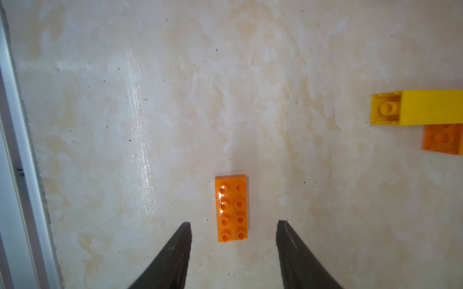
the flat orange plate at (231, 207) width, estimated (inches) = 1.3
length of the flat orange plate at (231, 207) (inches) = 2.6
